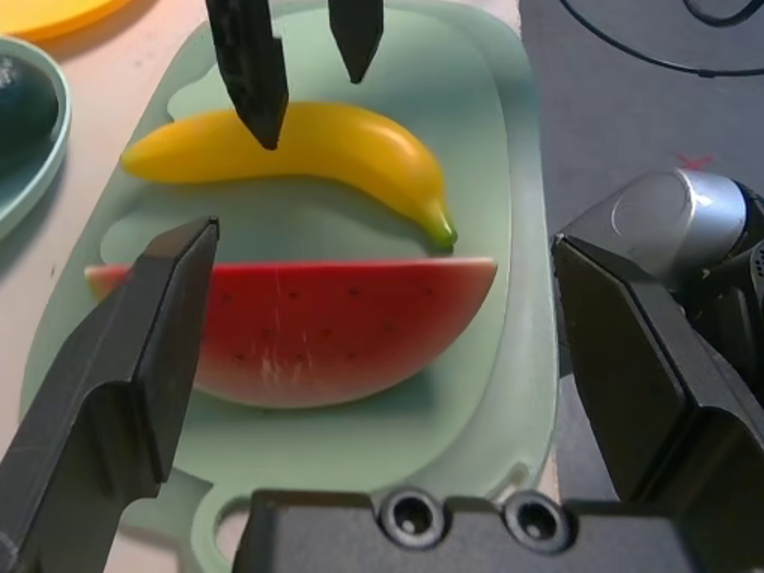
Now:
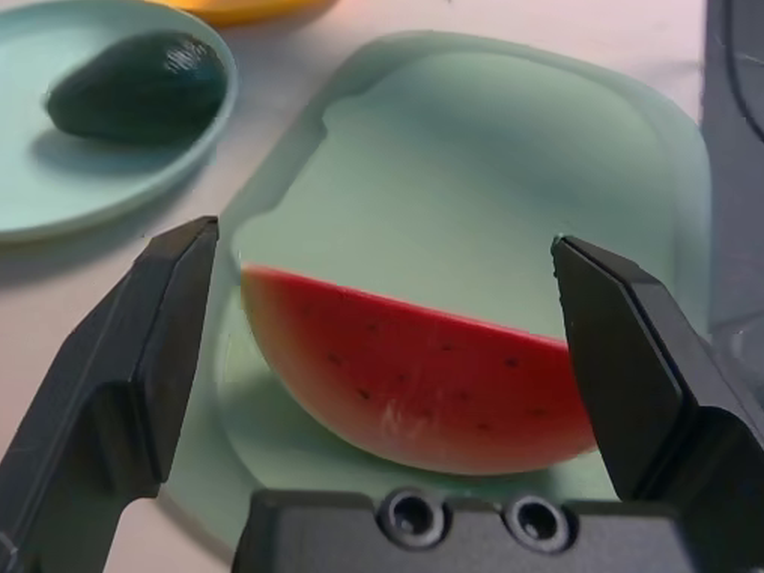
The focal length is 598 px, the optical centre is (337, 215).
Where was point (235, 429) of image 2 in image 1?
hidden
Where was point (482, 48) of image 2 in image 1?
[310, 4]
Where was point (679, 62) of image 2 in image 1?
out of view
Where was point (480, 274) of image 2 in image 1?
[342, 218]
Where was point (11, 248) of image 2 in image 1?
out of view
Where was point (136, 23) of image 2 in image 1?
out of view
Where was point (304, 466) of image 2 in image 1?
[210, 439]
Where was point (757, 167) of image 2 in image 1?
[619, 54]
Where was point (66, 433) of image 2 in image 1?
on the gripper
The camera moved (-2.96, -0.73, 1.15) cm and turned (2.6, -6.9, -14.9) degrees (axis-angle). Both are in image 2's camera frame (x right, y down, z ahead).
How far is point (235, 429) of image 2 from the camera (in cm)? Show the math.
Same point in image 1: hidden, so can't triangulate
Depth ≈ 21.5 cm
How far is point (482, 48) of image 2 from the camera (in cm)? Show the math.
Same point in image 1: (310, 4)
Lens distortion: small
Corrected for the turn = (310, 4) rotated by (-2.6, 6.9, 14.9) degrees = (433, 42)
Parallax in x = 433 − 482 = -49 px
Pixels from centre = 433 − 337 = 96 px
Depth = (focal length × move right − pixels from centre × move ahead) / parallax = (598 × (-2.96) − 96 × 1.15) / (-49) = (-1770.08 − 110.4) / (-49) = -1880.48 / (-49) = 38.4 cm
